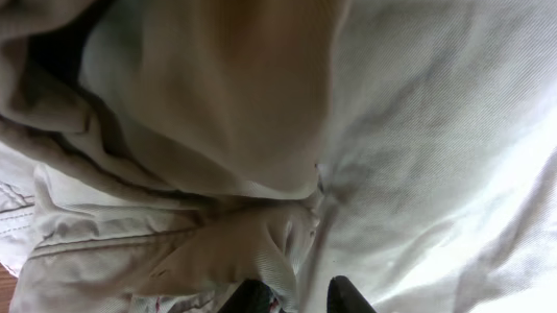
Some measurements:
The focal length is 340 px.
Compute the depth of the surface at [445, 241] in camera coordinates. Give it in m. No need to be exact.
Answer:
0.11 m
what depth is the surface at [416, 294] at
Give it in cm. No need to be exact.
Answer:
12 cm
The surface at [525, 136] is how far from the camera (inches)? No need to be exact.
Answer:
3 in
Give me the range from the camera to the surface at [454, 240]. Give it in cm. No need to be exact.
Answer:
11 cm
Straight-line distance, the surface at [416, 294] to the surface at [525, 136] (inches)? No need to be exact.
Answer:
3 in
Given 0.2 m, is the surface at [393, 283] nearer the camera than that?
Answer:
yes
